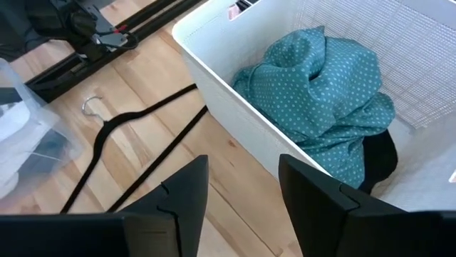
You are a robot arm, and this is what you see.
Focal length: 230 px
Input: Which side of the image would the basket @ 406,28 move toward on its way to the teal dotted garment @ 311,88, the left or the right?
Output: left
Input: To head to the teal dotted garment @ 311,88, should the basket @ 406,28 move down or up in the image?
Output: down
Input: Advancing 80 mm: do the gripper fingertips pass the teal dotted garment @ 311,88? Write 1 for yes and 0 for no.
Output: 0
